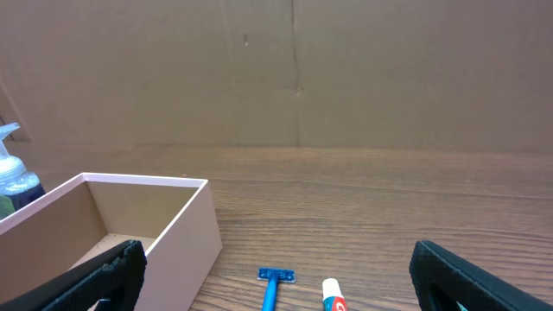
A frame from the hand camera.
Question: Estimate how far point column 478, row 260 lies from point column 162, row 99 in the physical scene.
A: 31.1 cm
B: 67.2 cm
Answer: B

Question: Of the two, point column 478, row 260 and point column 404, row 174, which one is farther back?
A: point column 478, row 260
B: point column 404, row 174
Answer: B

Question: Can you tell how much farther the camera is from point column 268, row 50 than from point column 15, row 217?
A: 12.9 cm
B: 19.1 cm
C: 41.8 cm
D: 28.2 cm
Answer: D

